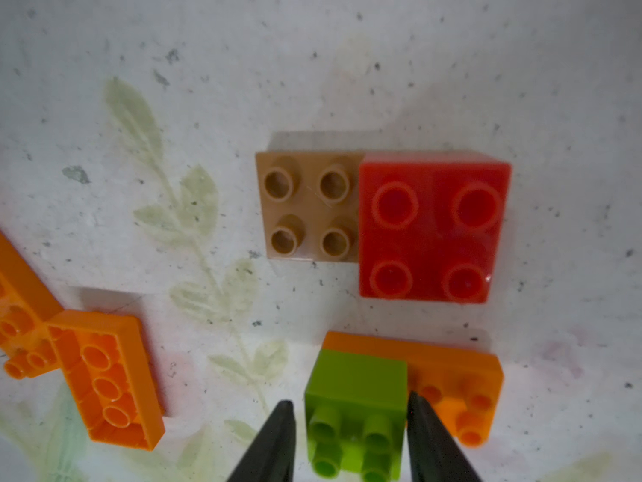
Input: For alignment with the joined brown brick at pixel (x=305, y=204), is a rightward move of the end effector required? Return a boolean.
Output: False
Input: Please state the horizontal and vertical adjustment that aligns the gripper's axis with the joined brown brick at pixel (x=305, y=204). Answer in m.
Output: Left 0.014 metres / up 0.061 metres
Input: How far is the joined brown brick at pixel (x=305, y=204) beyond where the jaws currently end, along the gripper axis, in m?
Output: 0.020 metres
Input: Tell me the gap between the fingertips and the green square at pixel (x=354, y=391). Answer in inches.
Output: 0.4 inches
